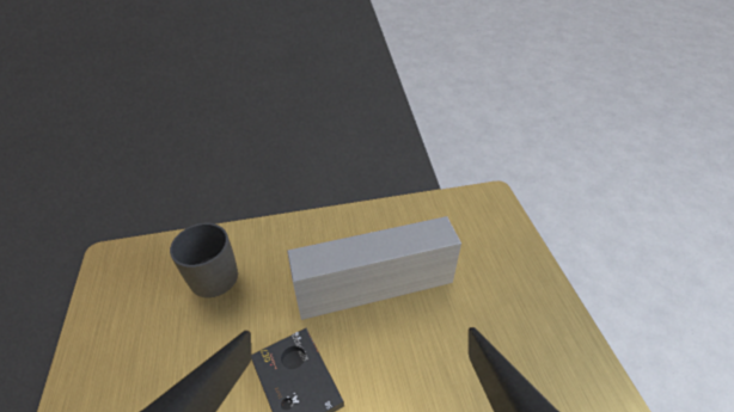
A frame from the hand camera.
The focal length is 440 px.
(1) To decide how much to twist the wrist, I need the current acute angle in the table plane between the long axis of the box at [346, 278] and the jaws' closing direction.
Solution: About 16 deg.
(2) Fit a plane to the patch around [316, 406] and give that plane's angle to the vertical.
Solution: About 89 deg.
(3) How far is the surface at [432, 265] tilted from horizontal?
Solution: About 90 deg.
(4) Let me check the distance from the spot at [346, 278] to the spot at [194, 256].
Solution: About 14.5cm.
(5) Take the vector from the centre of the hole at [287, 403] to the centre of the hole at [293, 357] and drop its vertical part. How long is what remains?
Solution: About 3.3cm.
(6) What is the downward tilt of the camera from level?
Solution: About 46 deg.
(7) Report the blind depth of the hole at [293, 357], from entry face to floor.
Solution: About 0.8cm.
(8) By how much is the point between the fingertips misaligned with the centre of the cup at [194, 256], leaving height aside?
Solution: About 20.0cm.
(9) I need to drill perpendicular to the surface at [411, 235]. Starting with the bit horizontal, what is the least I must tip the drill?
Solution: About 90 deg.
